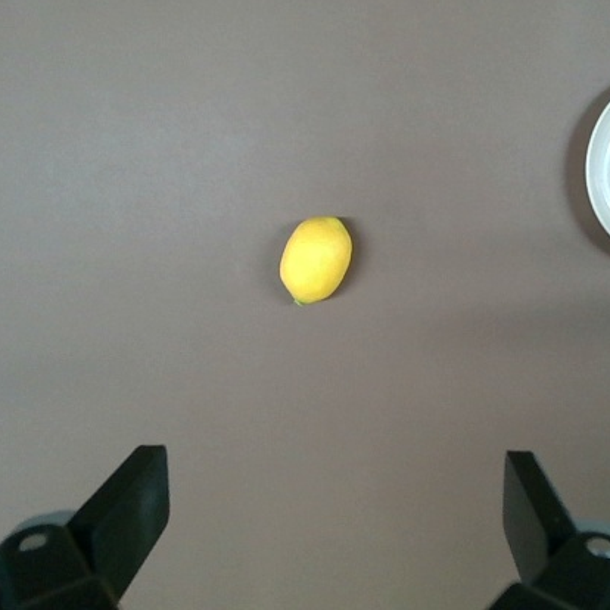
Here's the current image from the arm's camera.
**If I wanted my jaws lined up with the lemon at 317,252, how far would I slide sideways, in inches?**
1.6 inches left

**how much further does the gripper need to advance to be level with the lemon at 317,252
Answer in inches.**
14.6 inches

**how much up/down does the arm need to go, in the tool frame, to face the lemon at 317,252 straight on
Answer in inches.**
1.5 inches up

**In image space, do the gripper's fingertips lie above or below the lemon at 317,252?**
below

